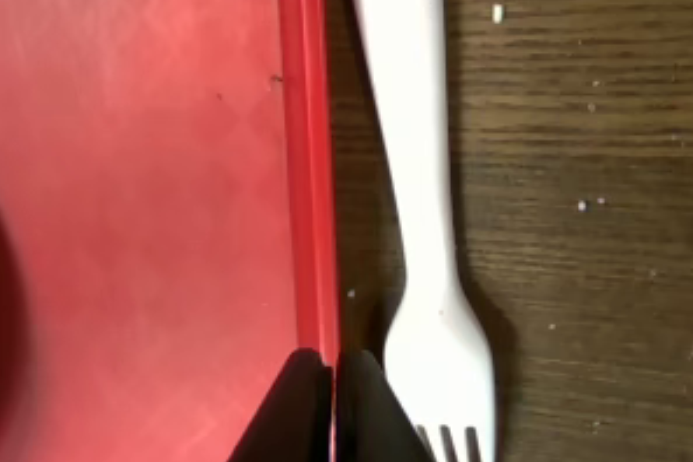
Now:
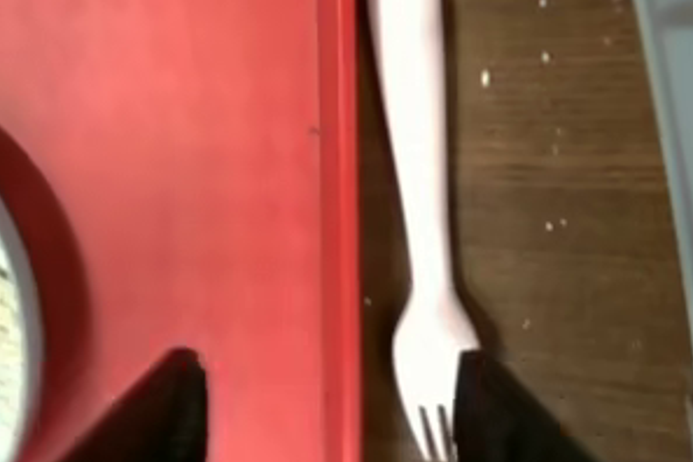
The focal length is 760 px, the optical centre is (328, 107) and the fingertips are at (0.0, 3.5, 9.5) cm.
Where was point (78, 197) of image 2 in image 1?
out of view
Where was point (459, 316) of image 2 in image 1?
[465, 315]
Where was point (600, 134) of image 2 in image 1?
[652, 85]
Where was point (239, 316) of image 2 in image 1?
[198, 313]
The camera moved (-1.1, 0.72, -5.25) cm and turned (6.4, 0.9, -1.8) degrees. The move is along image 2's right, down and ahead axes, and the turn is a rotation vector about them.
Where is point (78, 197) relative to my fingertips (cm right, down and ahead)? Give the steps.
In image 1: out of view, so can't triangulate
Depth by eye ≈ 26.1 cm
Right of the camera = (x - centre x) * depth / focal length = (78 - 328) * 26.1 / 760 = -8.6 cm
Down from the camera = (y - centre y) * depth / focal length = (197 - 107) * 26.1 / 760 = 3.1 cm
Offset = (right, down, depth) - fingertips = (-8.6, 3.1, 26.1) - (0.0, 3.5, 9.5) = (-8.6, -0.4, 16.6) cm
If I closed now, would that point be between the fingertips? no
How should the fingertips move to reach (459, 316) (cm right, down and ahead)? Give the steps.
In image 1: (465, 315)
Lens distortion: small
With the camera's turn undone = (465, 315) rotated by (-6.4, -0.9, 1.8) degrees = (450, 413)
Shift in y = 413 - 316 = 97 px
Pixels from centre = 413 - 107 = 306 px
Depth = (focal length * move down - pixels from centre * move ahead) / shift = (760 * 0.72 - 306 * (-5.25)) / 97 = (547.2 - (-1606.5)) / 97 = 2153.7 / 97 = 22.2 cm
Right of the camera = (x - centre x) * depth / focal length = (459 - 328) * 22.2 / 760 = 3.8 cm
Down from the camera = (y - centre y) * depth / focal length = (316 - 107) * 22.2 / 760 = 6.1 cm
Offset = (right, down, depth) - fingertips = (3.8, 6.1, 22.2) - (0.0, 3.5, 9.5) = (3.8, 2.6, 12.7) cm
If I closed now, would that point be between the fingertips? no
